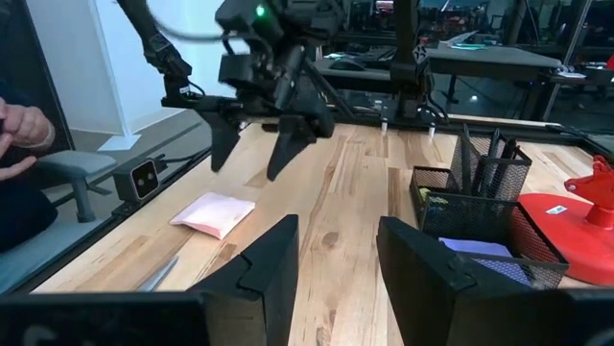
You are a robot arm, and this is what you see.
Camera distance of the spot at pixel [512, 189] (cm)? 34.7
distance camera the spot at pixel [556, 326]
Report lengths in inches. 1.5
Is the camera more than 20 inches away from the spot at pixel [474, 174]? no
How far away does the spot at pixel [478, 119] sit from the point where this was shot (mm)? 800
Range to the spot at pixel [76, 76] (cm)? 261.1
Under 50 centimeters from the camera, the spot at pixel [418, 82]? no
